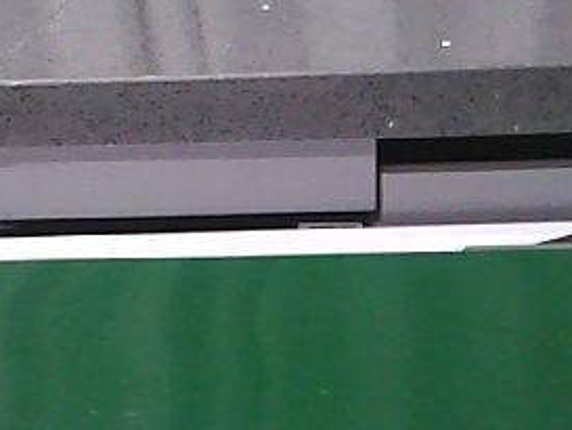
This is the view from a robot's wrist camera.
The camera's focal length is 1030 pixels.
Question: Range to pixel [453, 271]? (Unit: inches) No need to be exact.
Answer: 16 inches

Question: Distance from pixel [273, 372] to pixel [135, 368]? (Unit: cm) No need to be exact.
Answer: 5 centimeters

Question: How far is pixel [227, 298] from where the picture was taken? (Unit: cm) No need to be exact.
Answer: 39 centimeters

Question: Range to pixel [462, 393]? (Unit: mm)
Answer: 329 millimeters

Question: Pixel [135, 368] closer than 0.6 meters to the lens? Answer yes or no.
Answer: yes

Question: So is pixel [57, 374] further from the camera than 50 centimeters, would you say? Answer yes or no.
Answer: no

